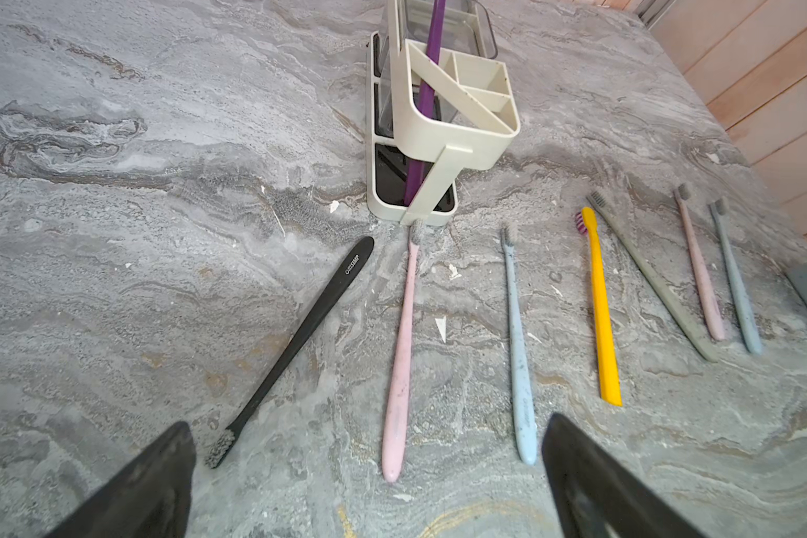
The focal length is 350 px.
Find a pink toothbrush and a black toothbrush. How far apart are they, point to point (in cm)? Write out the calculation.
Pink toothbrush: at (711, 310), depth ≈ 35.0 cm
Black toothbrush: at (354, 260), depth ≈ 28.2 cm
Offset in the image plane ≈ 35.6 cm
Depth offset = 35.0 - 28.2 = 6.8 cm
Distance = sqrt(offset in the image plane^2 + depth offset^2) = sqrt(35.6^2 + 6.8^2) = 36.2 cm
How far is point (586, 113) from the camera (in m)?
0.46
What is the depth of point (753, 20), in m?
0.55
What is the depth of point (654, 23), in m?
0.67
